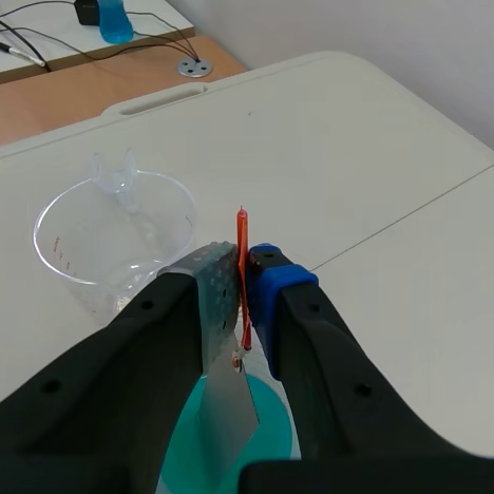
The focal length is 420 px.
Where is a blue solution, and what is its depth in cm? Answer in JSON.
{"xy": [115, 26], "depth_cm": 88.7}
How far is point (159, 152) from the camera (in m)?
0.422
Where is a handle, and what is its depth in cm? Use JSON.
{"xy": [165, 97], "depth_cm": 48.3}
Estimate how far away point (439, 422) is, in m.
0.294
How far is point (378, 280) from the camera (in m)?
0.362
